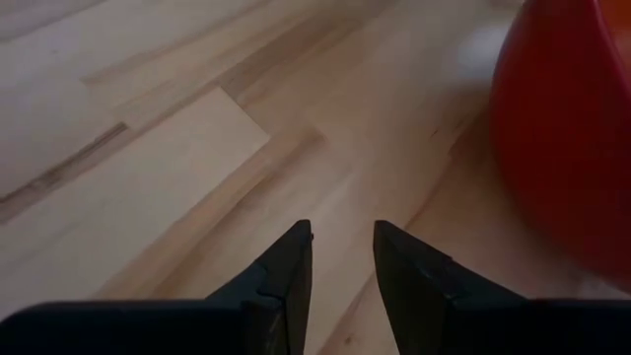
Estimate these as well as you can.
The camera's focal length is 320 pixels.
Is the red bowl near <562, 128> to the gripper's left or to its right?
Right
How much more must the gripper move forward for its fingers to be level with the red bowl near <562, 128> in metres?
0.049 m
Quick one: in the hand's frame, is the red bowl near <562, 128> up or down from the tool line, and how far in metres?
Up 0.028 m
